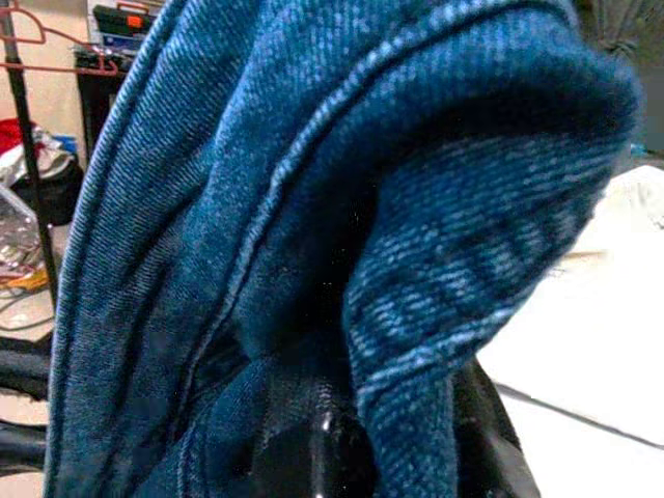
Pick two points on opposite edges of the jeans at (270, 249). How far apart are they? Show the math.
True size ≈ 8.0 cm
Edge pixels: (67, 249), (569, 249)
Size in pixels = 569 - 67 = 502 px
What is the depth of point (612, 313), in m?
0.301
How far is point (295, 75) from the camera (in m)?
0.054
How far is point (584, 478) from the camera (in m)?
0.228
